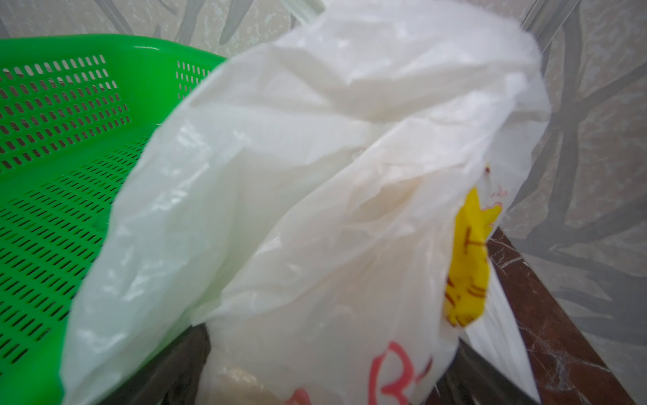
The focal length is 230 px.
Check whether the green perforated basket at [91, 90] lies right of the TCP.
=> nope
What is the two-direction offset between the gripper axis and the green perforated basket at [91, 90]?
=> left by 25.0 cm, up by 8.0 cm
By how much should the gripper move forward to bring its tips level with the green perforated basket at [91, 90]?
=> 21.1 cm
